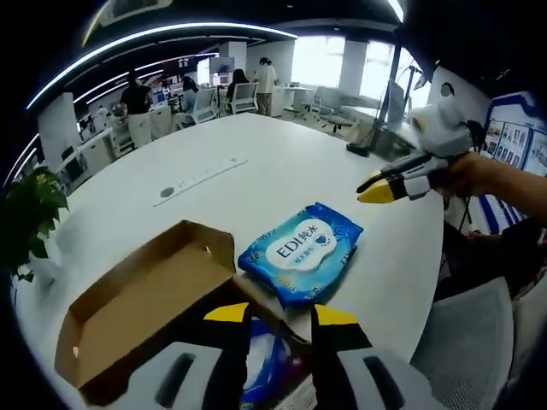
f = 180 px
camera depth of the spot at pixel (x=142, y=240) (inches): 11.0
the spot at pixel (x=361, y=113) → the spot at pixel (x=373, y=165) length (inches): 62.2
camera depth of the spot at pixel (x=326, y=304) (inches): 9.1
d(the spot at pixel (x=326, y=304), the spot at pixel (x=304, y=292)) (inches): 2.2
the spot at pixel (x=212, y=206) depth from viewpoint (inches): 14.0
the spot at pixel (x=361, y=113) camera distance (inches): 63.4
